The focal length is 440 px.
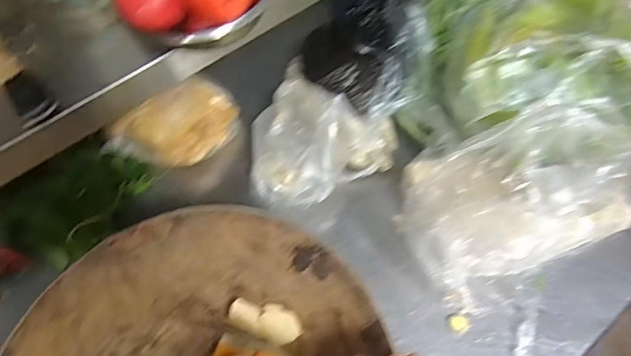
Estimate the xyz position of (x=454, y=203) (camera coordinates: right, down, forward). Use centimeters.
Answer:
(14.6, 2.6, 46.0)

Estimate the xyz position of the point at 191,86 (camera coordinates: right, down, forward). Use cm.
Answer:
(-19.7, -14.4, 69.2)

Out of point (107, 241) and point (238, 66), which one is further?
point (238, 66)

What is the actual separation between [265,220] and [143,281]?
6.62 inches

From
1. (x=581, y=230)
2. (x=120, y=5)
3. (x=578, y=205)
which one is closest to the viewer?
(x=120, y=5)

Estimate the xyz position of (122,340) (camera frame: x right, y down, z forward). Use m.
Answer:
(-0.226, 0.191, 0.513)

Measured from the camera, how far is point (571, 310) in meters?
0.58

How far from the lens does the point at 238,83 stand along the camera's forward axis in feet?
2.72

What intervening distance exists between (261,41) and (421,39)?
0.979ft

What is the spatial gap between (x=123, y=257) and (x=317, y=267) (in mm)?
249

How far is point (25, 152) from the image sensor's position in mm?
433

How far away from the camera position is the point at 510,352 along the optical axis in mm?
558

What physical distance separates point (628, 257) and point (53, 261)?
82.8cm

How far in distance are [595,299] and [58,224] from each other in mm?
764

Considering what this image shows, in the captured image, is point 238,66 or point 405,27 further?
point 238,66

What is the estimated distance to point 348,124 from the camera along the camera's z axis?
641 millimetres

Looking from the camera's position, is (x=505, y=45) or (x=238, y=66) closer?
(x=505, y=45)

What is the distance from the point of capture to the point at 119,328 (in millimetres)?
521

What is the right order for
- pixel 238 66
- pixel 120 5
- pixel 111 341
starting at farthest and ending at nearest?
pixel 238 66
pixel 111 341
pixel 120 5

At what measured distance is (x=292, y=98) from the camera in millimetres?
694

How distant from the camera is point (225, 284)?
547 millimetres

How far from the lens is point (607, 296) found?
1.955ft

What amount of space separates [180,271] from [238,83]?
1.328 ft
